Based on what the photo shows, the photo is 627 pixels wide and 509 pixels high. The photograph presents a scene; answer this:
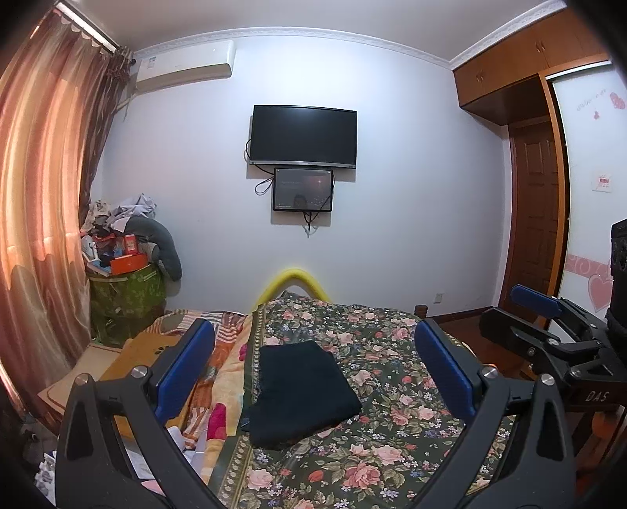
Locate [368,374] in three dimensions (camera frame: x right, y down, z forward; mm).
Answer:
(141, 321, 569)

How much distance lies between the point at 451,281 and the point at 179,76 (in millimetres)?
2938

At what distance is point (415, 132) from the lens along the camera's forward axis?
65.45 inches

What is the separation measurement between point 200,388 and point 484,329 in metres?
0.78

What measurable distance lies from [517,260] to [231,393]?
2.60 metres

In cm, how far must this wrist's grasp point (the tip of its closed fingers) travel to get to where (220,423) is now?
49.4

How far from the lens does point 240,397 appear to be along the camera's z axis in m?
0.53

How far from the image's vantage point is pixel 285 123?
147.6cm

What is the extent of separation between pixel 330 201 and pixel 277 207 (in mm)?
355

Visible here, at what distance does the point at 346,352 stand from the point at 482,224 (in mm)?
2017

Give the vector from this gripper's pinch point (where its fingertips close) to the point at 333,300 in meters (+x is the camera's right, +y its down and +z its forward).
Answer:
(0.143, 0.331, 1.696)

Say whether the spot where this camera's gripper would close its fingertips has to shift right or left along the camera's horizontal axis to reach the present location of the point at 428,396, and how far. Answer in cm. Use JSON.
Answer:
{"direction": "right", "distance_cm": 28.8}

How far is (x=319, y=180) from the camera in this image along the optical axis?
156.8cm

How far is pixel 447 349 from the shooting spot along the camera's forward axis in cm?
7.6

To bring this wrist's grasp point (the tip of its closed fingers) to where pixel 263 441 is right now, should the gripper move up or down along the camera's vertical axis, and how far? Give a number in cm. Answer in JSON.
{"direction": "down", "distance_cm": 34.3}

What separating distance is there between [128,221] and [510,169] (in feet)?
11.19

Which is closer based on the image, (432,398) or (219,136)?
(432,398)

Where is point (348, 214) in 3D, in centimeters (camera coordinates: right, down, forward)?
(24.8, -28.2, 171.6)

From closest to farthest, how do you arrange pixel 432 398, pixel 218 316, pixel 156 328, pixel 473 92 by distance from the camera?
pixel 432 398 → pixel 156 328 → pixel 218 316 → pixel 473 92

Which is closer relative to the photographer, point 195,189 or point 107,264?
point 107,264

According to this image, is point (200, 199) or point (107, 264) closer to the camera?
point (107, 264)

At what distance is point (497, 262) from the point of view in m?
2.04

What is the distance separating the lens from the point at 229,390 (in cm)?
54.3

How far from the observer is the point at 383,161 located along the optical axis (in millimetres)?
1675

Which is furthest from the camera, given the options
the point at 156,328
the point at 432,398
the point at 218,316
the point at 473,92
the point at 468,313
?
the point at 468,313

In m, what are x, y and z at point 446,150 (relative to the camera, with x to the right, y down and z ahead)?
(1.143, -0.889, 1.727)

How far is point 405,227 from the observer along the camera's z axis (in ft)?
5.90
